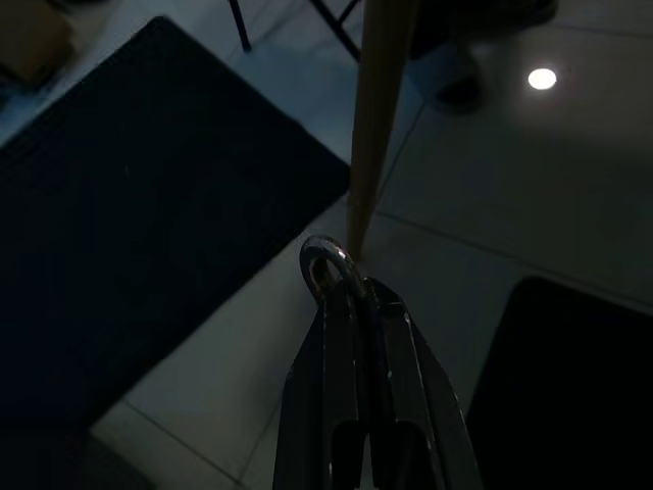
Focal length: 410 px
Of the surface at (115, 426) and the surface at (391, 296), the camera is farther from the surface at (115, 426).
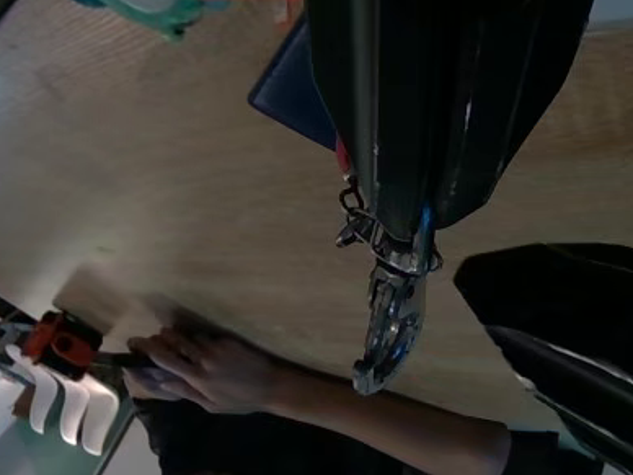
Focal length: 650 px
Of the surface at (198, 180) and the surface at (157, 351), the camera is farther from the surface at (157, 351).
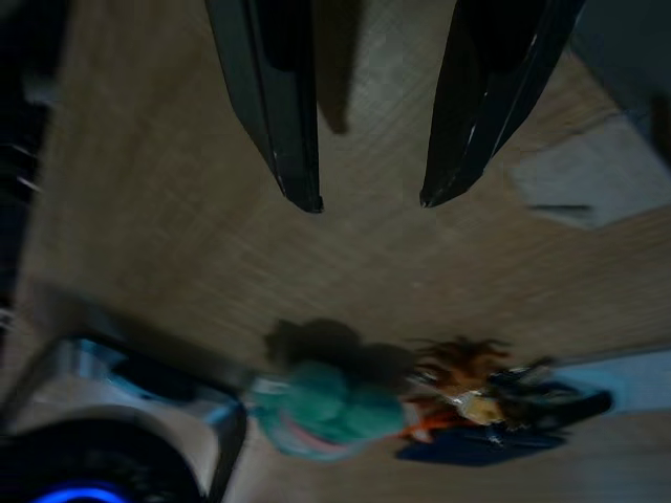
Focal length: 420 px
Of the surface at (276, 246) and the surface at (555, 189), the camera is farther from the surface at (276, 246).
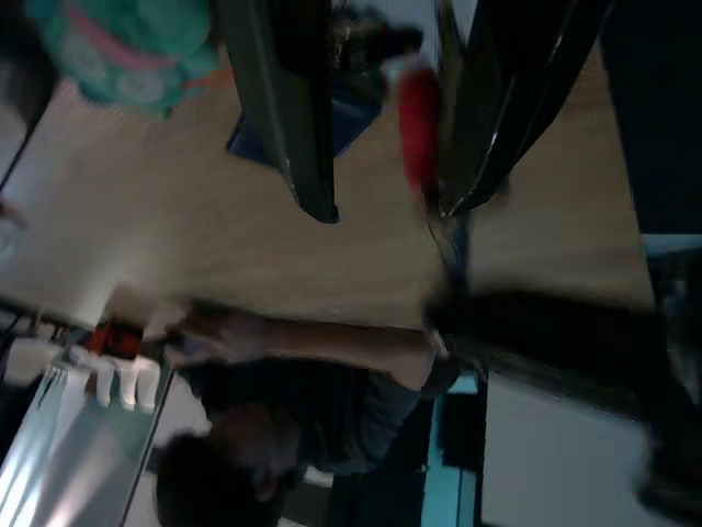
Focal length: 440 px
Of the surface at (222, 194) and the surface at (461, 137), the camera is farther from the surface at (222, 194).
